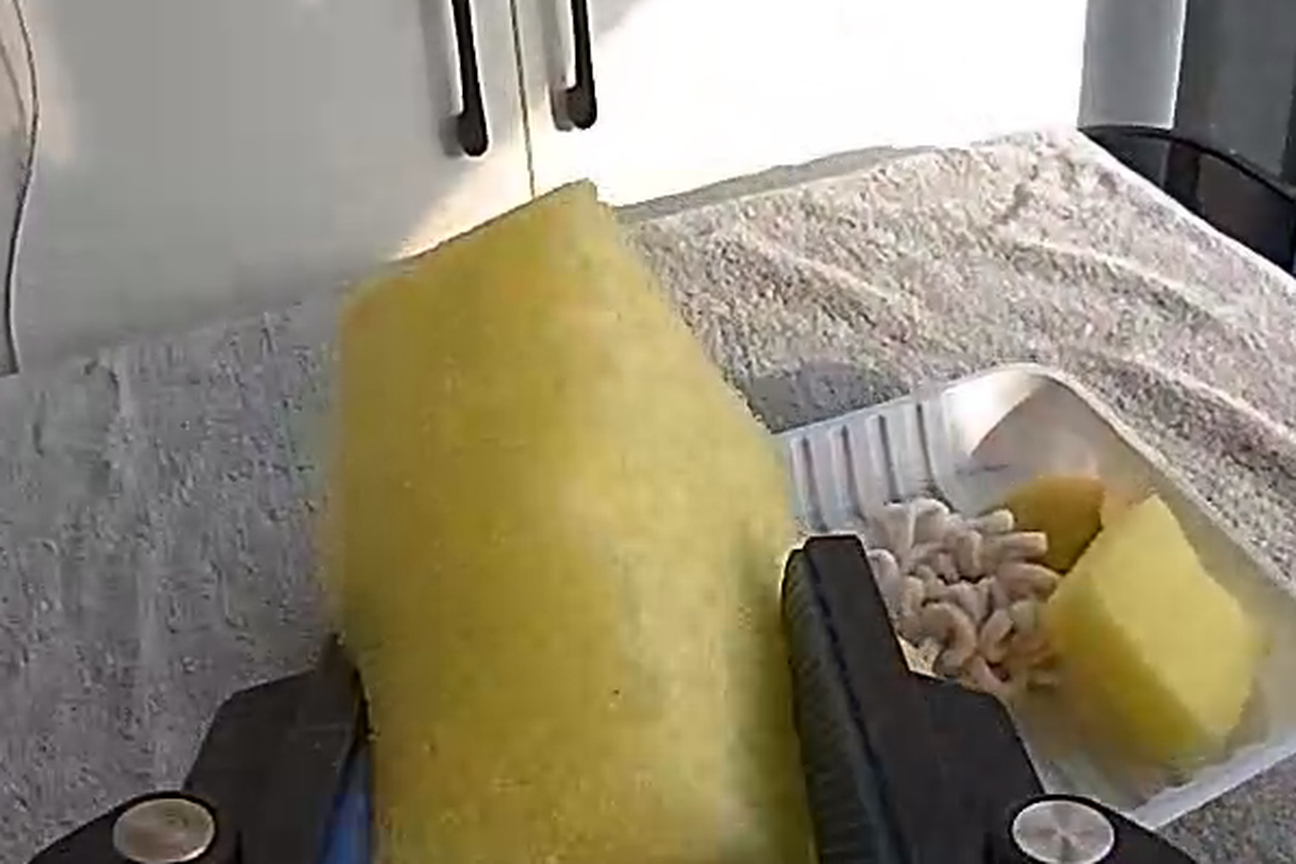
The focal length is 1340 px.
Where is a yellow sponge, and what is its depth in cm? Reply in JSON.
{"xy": [561, 519], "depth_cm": 9.4}
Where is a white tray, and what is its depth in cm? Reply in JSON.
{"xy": [969, 441], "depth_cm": 48.5}
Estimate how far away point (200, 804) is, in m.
0.081
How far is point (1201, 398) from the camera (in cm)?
50.2
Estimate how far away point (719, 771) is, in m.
0.089
